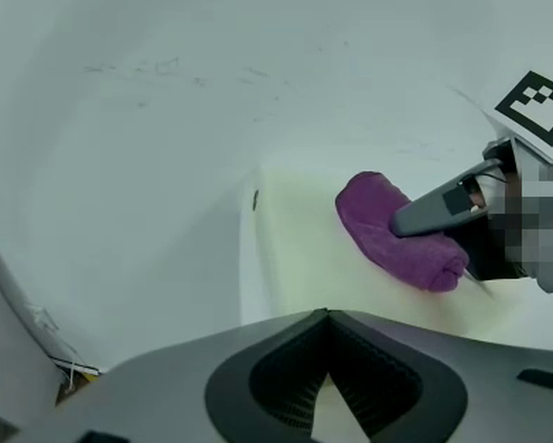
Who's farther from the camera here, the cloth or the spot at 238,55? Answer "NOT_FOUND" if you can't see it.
The spot at 238,55

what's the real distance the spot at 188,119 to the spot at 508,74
77.8 centimetres

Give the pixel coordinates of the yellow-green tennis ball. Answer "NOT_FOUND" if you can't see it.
NOT_FOUND

